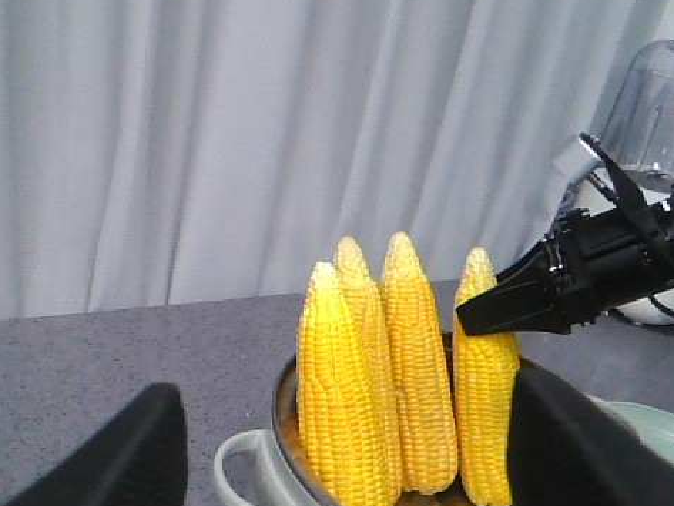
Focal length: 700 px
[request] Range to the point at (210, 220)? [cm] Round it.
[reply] 74 centimeters
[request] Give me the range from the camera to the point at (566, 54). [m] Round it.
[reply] 0.88 meters
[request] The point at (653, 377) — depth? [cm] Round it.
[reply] 84 centimeters
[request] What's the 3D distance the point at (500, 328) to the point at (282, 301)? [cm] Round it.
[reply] 40 centimeters
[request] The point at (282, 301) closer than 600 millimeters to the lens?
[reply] Nope
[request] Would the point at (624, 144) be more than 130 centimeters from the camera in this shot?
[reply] Nope
